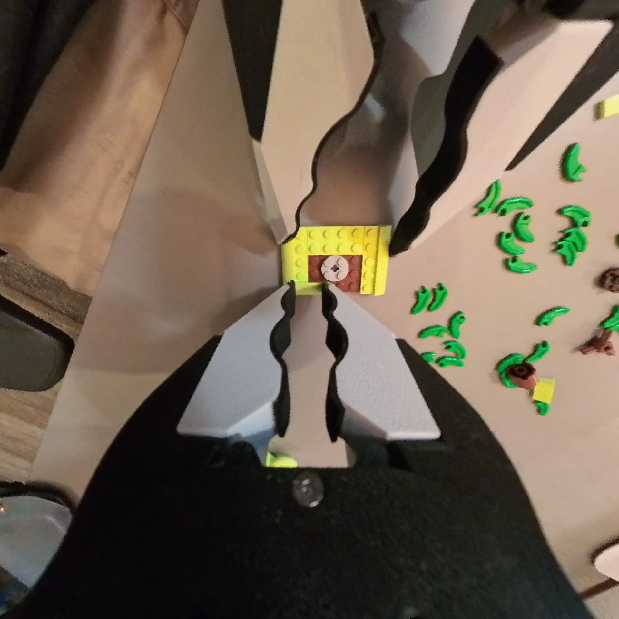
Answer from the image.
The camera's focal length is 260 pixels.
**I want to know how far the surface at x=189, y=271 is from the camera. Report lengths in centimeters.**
16.3 centimeters.

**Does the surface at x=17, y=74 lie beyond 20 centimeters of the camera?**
no

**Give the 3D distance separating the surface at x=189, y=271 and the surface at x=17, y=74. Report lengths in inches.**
Roughly 4.2 inches.

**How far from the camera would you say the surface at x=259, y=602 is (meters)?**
Approximately 0.038 meters.

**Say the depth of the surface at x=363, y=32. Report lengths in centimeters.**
Somewhere near 6.1 centimeters.

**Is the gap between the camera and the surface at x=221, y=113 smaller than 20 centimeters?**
yes

